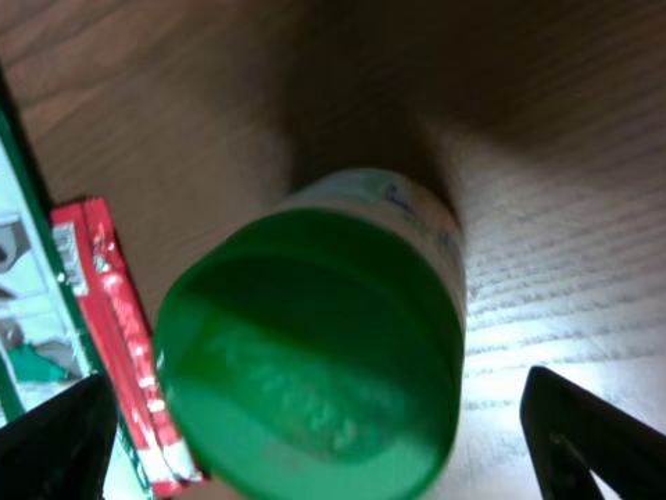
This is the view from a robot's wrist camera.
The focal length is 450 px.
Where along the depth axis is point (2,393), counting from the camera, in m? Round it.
About 0.24 m

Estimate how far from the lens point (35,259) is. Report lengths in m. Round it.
About 0.20 m

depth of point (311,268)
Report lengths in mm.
About 85 mm

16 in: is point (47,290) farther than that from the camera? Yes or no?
No

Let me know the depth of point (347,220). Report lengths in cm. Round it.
About 10 cm

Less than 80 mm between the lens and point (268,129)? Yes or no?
No

